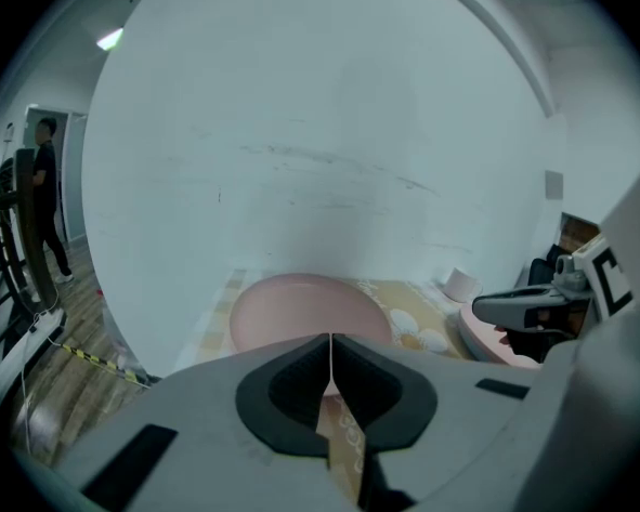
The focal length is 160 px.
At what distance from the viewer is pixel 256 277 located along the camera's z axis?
0.364 meters

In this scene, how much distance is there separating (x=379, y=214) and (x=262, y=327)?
360 millimetres

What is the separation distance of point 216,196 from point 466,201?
28.79 inches

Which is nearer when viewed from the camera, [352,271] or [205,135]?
[205,135]

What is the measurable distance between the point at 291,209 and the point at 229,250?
17.9 centimetres

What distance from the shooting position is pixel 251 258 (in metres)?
0.379

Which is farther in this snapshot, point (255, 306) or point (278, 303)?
point (278, 303)

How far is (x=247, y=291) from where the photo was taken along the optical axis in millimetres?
263

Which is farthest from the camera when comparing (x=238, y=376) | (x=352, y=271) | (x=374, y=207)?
(x=352, y=271)

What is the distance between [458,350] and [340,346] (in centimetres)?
31.6

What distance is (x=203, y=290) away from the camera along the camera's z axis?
384 millimetres

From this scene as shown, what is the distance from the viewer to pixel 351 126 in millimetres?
303

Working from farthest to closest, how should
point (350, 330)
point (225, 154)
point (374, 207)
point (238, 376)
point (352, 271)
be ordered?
point (352, 271) → point (374, 207) → point (225, 154) → point (350, 330) → point (238, 376)

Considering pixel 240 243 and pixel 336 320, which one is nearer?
pixel 336 320

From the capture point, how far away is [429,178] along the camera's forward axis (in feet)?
1.228

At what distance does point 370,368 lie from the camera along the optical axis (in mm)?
69

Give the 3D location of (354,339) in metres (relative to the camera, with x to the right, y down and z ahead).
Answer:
(0.022, 0.054, 0.098)

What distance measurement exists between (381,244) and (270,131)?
381 millimetres

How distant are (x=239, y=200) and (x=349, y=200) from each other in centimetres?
24.7

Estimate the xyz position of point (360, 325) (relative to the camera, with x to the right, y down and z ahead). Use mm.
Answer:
(72, 125, 276)

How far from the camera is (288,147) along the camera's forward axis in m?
0.305

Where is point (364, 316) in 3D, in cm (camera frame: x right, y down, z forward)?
(8.3, 11.5, 29.0)

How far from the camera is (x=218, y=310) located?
24.8 cm
